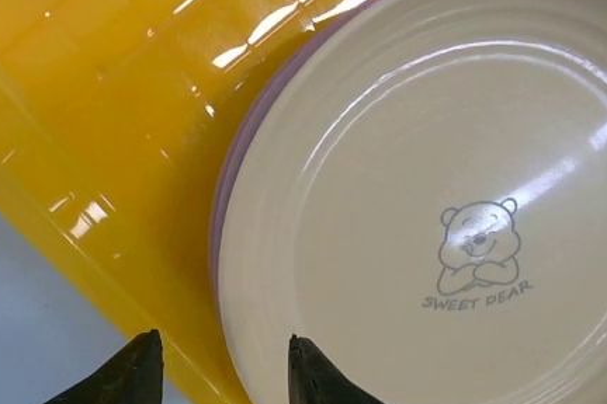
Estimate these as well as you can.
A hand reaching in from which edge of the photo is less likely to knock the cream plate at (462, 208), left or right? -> Left
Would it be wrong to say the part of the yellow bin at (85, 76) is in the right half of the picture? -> Yes
